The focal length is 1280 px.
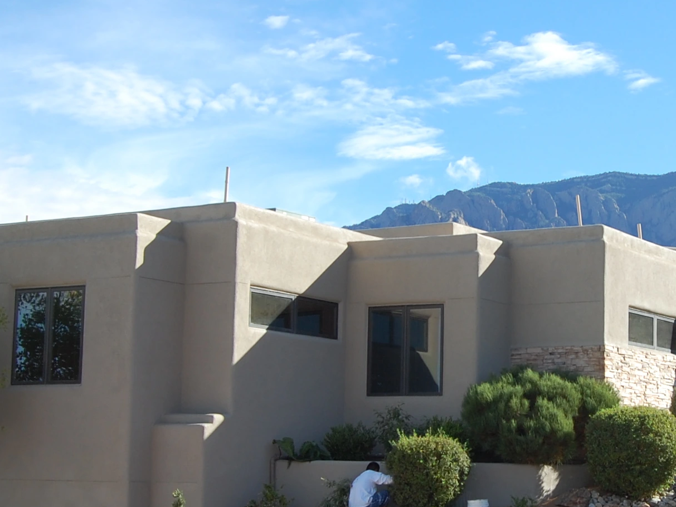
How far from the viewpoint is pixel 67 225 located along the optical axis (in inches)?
800

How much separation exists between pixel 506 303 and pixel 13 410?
26.4 ft

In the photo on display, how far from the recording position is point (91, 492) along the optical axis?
19.5 metres

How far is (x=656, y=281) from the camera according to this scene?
22.1 meters

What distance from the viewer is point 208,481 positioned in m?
19.0

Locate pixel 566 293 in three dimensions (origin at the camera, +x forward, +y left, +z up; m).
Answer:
(21.02, -3.80, -0.66)

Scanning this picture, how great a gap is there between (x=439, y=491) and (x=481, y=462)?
144 cm

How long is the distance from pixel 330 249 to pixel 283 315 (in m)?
1.69

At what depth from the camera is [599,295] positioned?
20.6 meters

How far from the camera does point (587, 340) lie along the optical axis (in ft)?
67.6

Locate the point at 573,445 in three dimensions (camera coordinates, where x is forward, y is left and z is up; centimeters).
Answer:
(1940, -362, -297)

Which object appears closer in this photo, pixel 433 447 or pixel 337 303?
pixel 433 447

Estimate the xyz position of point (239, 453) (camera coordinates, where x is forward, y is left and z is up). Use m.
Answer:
(19.58, 1.46, -3.03)

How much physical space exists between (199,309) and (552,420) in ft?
18.6

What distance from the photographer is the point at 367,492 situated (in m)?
18.4

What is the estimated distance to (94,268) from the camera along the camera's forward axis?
1980 cm

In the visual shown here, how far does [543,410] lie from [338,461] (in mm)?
3318

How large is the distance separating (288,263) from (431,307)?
97.8 inches

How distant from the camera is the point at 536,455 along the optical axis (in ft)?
61.5

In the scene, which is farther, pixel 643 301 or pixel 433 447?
pixel 643 301
